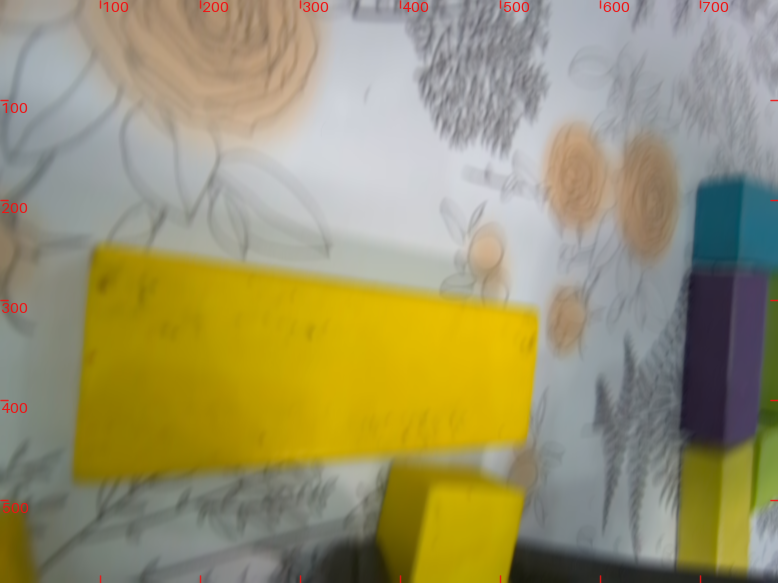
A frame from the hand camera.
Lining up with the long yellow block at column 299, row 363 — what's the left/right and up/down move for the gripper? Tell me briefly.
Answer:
Correction is 0.8 centimeters left and 4.8 centimeters up.
